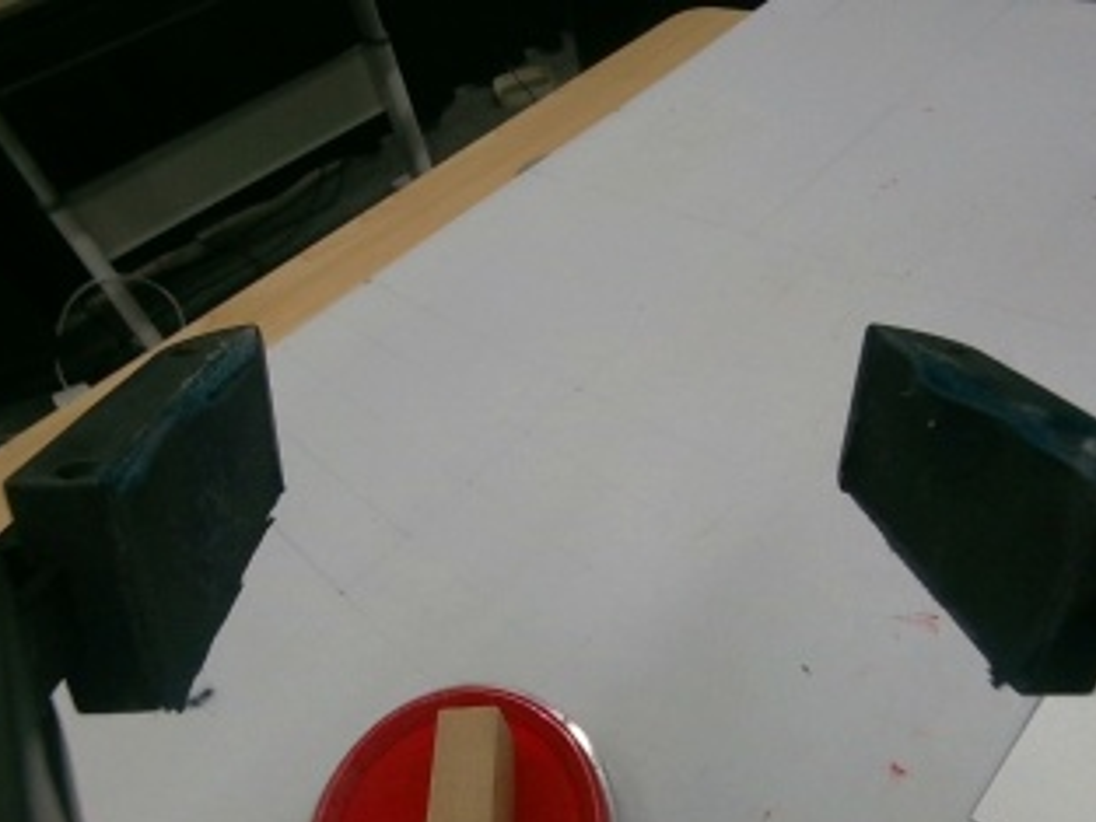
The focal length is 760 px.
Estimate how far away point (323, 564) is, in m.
0.270
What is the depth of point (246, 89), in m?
1.593
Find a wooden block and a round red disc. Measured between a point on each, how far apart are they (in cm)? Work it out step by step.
Wooden block: pixel (474, 774), depth ≈ 16.9 cm
Round red disc: pixel (376, 799), depth ≈ 19.4 cm
Difference across the image ≈ 3.2 cm
Depth difference = 19.4 - 16.9 = 2.5 cm
Distance = √(difference across the image² + depth difference²) = √(3.2² + 2.5²) = 4.1 cm
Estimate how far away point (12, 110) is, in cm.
128.9
